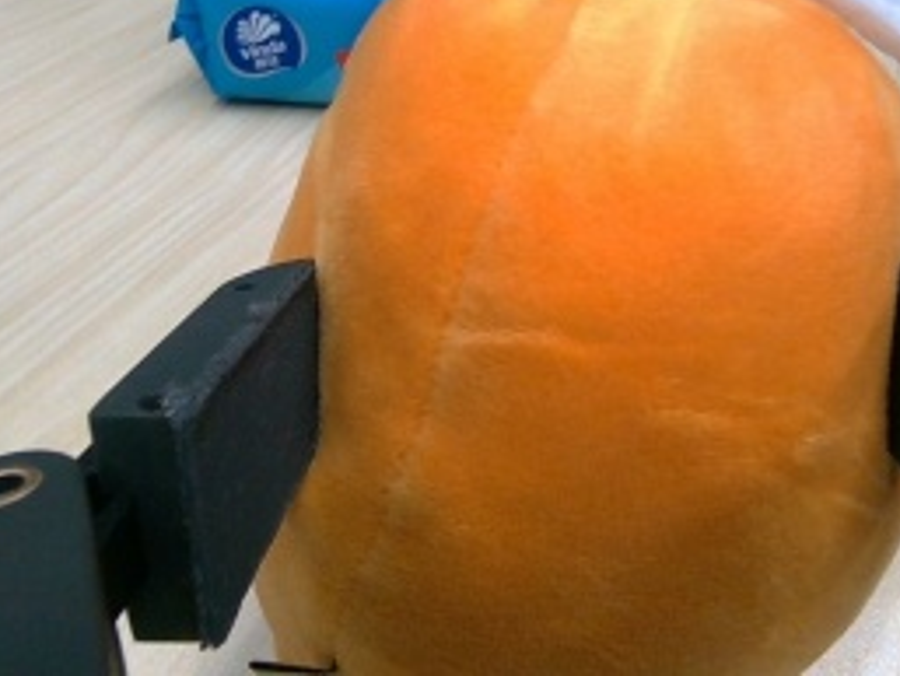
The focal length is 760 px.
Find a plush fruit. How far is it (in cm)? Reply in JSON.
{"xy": [614, 309], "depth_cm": 7.3}
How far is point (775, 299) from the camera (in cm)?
7.6
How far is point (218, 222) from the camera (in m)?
0.266
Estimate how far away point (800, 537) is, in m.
0.078
